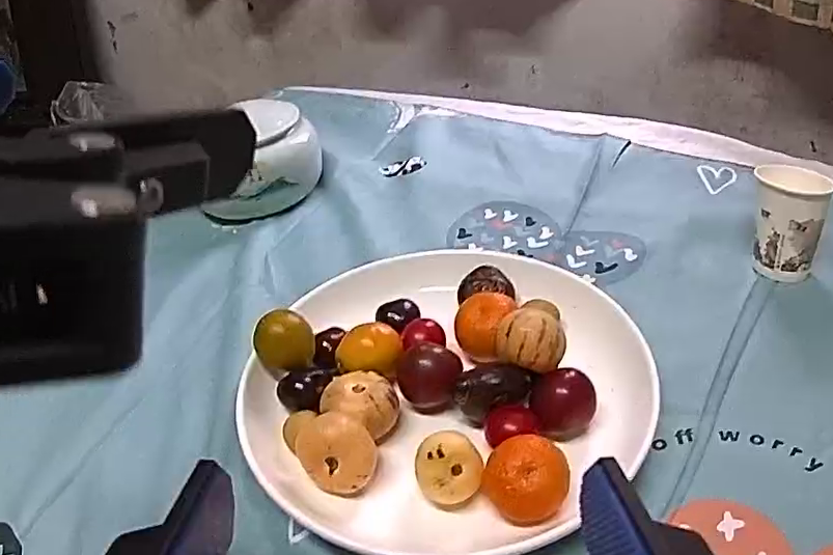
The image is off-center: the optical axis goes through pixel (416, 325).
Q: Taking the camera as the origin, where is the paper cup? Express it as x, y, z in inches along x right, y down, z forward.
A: (11.7, -2.8, 17.1)
